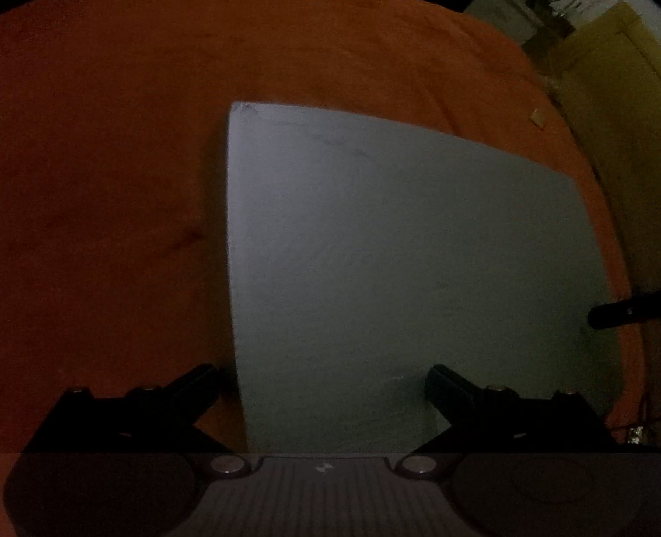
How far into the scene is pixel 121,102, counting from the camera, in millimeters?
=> Estimated at 243 millimeters.
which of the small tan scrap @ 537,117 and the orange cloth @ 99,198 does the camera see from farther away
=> The small tan scrap lies farther out.
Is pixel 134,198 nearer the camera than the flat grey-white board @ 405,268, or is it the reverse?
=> The nearer one is the flat grey-white board @ 405,268.
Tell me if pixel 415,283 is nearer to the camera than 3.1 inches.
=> no
